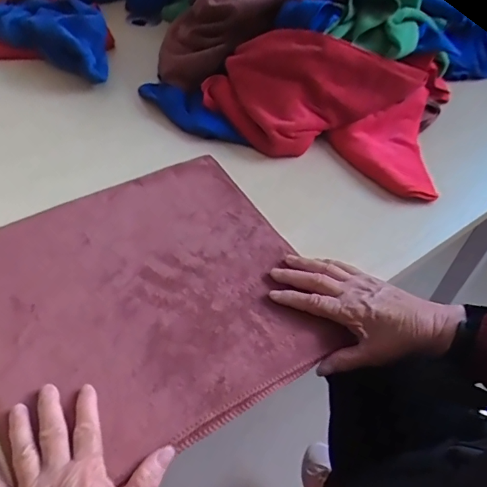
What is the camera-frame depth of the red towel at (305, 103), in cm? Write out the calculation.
Edges: (201, 85), (419, 130)
True size across the view ≈ 30.0 cm
Size in pixels = sqrt((419 - 201)^2 + (130 - 85)^2) = 223 px
Focal length ≈ 460 px
Depth = focal length * true size / size in pixels = 460 * 30.0 / 223 = 61.9 cm
